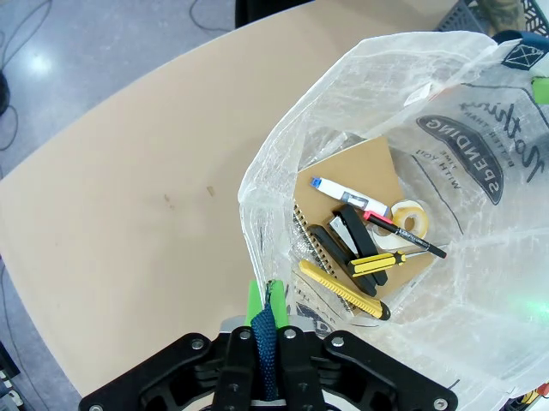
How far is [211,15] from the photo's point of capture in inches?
50.60

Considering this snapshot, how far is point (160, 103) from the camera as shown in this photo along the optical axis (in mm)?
387

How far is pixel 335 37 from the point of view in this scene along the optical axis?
403 mm

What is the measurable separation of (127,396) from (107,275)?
0.372 meters

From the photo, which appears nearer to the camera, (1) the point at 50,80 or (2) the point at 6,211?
(2) the point at 6,211

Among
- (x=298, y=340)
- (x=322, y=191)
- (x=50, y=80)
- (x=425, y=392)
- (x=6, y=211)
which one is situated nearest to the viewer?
(x=425, y=392)

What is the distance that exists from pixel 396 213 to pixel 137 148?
1.088ft

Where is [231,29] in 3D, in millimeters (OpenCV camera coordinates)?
(-204, -855, 1293)

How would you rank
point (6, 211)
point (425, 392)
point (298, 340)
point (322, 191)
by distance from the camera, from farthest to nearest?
1. point (6, 211)
2. point (322, 191)
3. point (298, 340)
4. point (425, 392)

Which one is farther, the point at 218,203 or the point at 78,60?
the point at 78,60

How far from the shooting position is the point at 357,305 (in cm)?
28.9

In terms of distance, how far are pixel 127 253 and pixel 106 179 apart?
0.349 ft

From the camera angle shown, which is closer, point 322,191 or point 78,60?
point 322,191

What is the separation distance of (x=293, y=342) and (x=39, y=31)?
82.23 inches

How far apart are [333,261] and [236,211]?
0.158m

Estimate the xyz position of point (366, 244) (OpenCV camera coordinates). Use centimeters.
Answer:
(8.6, 3.2, 27.9)

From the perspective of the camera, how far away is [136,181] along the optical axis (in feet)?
1.269

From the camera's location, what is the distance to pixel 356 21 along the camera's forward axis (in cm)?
40.5

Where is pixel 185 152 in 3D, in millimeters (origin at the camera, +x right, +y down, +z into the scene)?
(-116, -75, 391)

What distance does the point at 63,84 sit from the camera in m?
1.251

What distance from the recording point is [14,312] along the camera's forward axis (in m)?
1.295

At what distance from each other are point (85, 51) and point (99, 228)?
141.8 cm

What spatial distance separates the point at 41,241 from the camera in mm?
376
